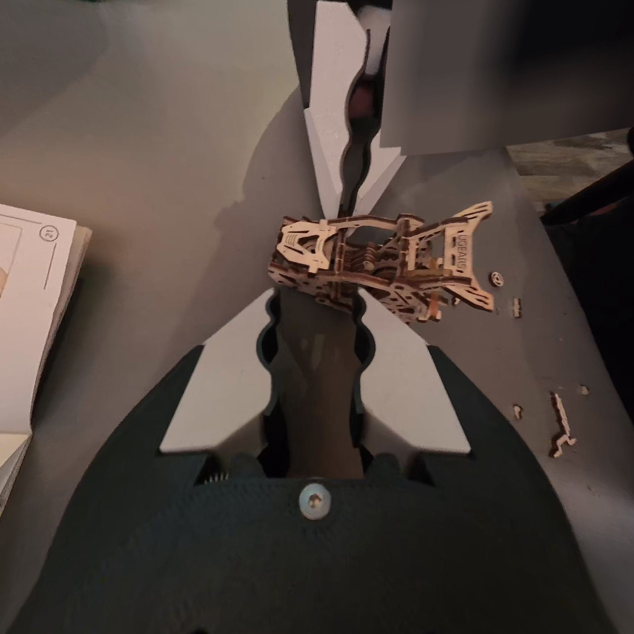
what depth is pixel (508, 280) at
Answer in a sentence.
Answer:
I'd estimate 24.1 cm.
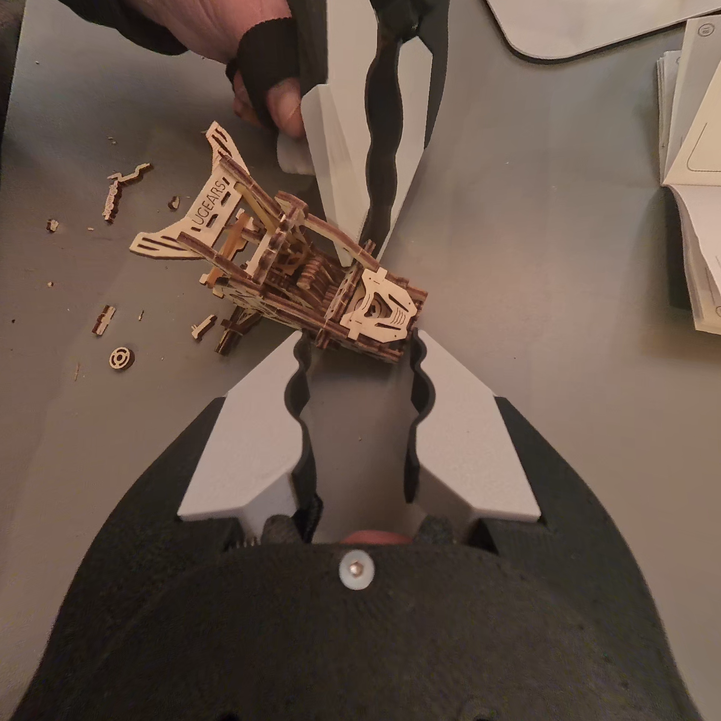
what depth is pixel (682, 189) at
Answer in a sentence.
Answer:
I'd estimate 14.7 cm.
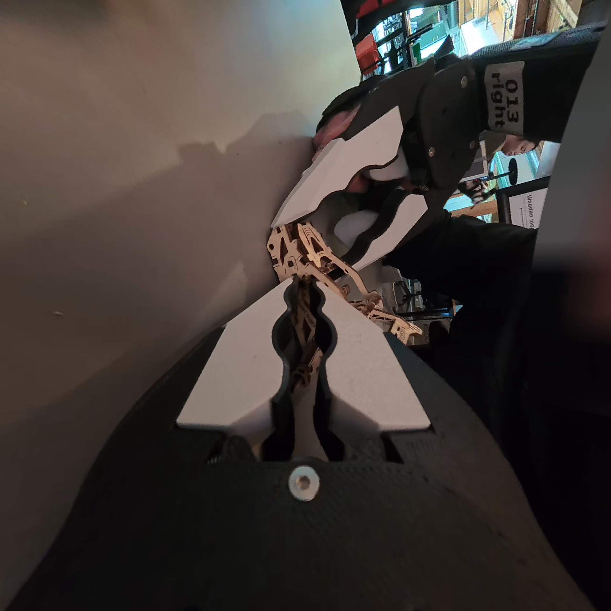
what depth is pixel (141, 174) at
Answer in a sentence.
Answer:
I'd estimate 9.4 cm.
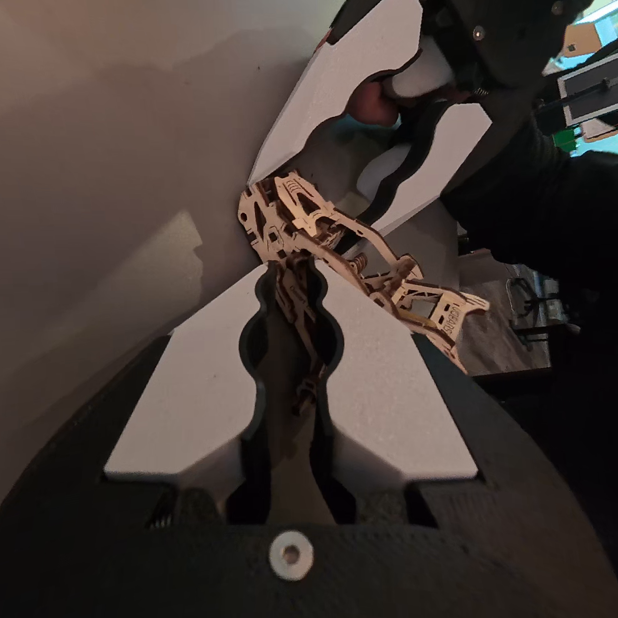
what depth is pixel (441, 50) at
Answer in a sentence.
Answer:
I'd estimate 17.4 cm.
